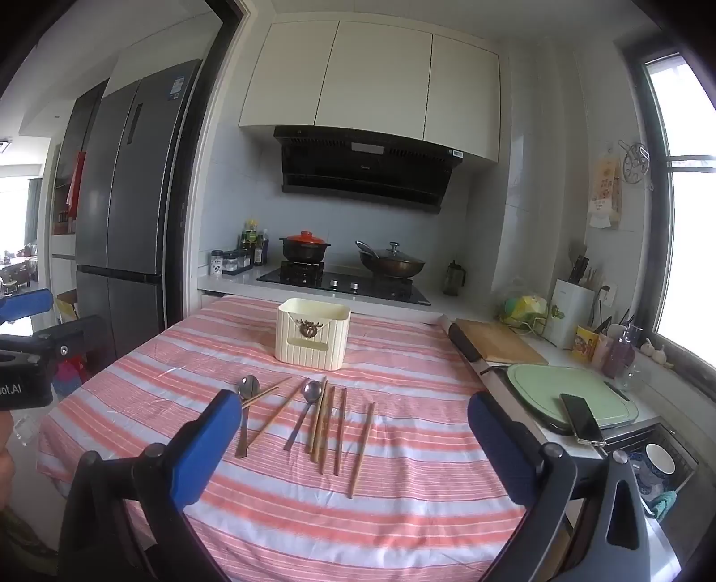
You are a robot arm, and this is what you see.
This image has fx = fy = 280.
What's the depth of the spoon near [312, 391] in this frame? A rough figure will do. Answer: 51 cm
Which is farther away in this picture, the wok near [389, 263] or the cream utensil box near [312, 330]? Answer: the wok
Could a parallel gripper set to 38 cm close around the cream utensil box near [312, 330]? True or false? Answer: true
